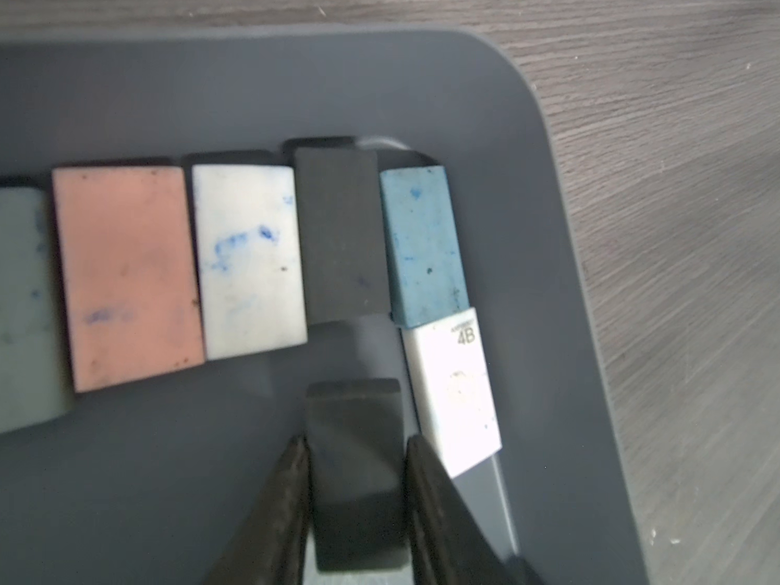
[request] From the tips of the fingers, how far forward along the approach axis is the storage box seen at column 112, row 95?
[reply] 1.4 centimeters from the fingertips.
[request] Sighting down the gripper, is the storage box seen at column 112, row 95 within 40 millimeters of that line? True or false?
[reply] false
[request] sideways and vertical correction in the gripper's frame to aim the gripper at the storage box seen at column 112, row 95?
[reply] It's 4.8 centimeters to the left and 8.4 centimeters up in the gripper's frame.
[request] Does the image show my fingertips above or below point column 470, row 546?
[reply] The fingertips appear above point column 470, row 546 in the image.
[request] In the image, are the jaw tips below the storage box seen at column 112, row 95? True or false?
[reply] True.
